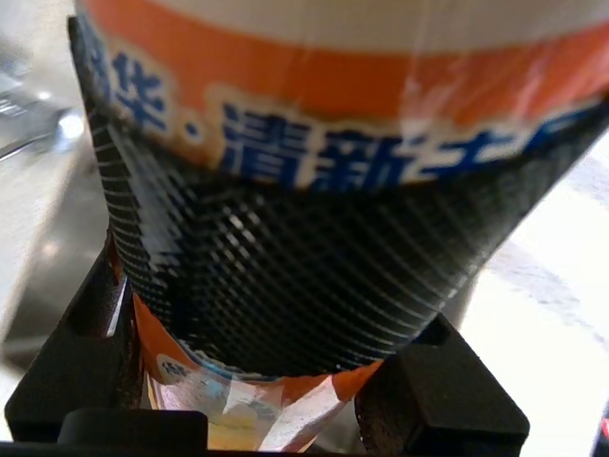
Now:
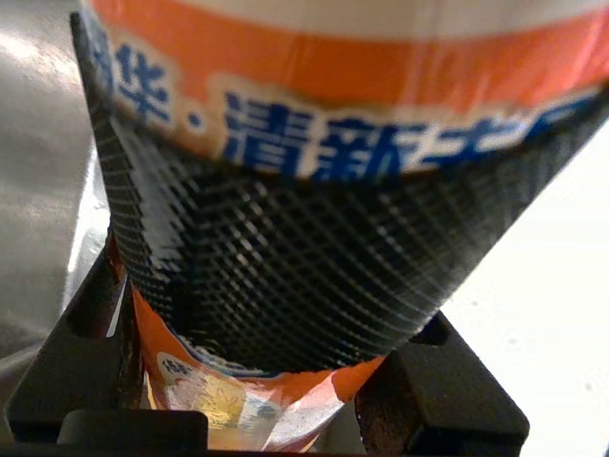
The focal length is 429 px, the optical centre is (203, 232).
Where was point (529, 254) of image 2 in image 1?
[559, 245]
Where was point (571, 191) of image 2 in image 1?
[591, 203]
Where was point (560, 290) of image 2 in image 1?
[583, 274]
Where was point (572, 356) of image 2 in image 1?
[593, 325]
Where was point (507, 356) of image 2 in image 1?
[542, 322]
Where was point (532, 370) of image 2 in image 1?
[562, 334]
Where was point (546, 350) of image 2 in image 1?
[572, 318]
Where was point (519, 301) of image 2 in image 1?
[552, 280]
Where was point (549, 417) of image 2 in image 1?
[575, 372]
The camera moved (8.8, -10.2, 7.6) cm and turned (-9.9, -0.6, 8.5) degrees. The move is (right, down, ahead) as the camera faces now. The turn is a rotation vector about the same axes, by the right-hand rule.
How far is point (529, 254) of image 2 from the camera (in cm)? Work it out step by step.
Match in image 1: (559, 245)
Lens distortion: small
Without the rotation = (559, 245) rotated by (9.9, 0.6, -8.5) degrees = (567, 115)
Shift in y = 115 - 254 = -139 px
Pixels from centre = 115 - 232 = -117 px
Depth = (focal length * move down - pixels from centre * move ahead) / shift = (429 * (-10.2) - (-117) * 7.6) / (-139) = (-4375.8 - (-889.2)) / (-139) = -3486.6 / (-139) = 25.1 cm
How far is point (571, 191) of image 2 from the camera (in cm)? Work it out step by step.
Match in image 1: (591, 203)
Lens distortion: small
Without the rotation = (591, 203) rotated by (9.9, 0.6, -8.5) degrees = (600, 65)
Shift in y = 65 - 191 = -126 px
Pixels from centre = 65 - 232 = -167 px
Depth = (focal length * move down - pixels from centre * move ahead) / shift = (429 * (-10.2) - (-167) * 7.6) / (-126) = (-4375.8 - (-1269.2)) / (-126) = -3106.6 / (-126) = 24.7 cm
